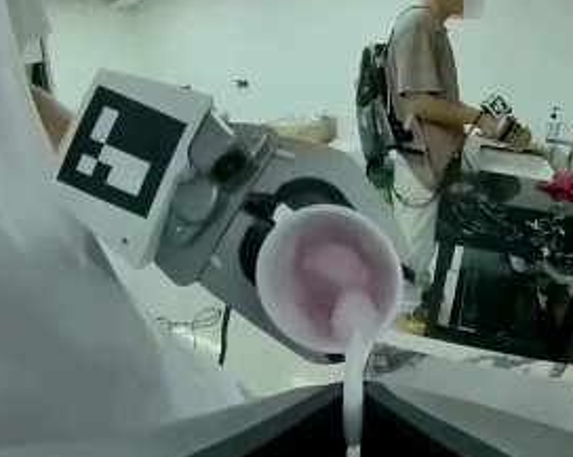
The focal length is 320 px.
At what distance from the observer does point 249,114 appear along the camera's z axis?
3.85 m

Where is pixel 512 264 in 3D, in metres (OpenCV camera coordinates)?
(0.987, 0.160, 1.168)

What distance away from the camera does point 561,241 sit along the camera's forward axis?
61.3 cm

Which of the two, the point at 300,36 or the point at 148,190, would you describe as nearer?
the point at 148,190

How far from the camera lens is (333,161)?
18.4 cm

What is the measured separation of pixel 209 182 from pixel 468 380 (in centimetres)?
43.7

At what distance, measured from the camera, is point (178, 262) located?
0.616ft

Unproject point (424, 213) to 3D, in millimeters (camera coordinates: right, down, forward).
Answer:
(550, -62, 1195)

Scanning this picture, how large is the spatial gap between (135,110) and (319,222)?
109mm

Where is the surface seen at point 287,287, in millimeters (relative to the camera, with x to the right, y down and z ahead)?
(0, 31, 170)

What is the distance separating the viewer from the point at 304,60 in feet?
10.43

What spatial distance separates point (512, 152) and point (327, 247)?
4.606 ft

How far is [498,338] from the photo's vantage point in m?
0.87

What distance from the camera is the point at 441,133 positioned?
3.417 ft

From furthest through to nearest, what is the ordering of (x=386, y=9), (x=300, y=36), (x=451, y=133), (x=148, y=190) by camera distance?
(x=300, y=36) → (x=386, y=9) → (x=451, y=133) → (x=148, y=190)

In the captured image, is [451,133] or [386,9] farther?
[386,9]

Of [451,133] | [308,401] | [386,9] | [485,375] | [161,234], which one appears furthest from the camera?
[386,9]

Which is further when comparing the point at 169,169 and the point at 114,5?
the point at 114,5

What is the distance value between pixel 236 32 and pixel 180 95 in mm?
4055

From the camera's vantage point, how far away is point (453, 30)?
2278 millimetres

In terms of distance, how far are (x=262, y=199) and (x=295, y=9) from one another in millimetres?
3613

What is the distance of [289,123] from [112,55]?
3165 millimetres

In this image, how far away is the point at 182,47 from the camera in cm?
403.7
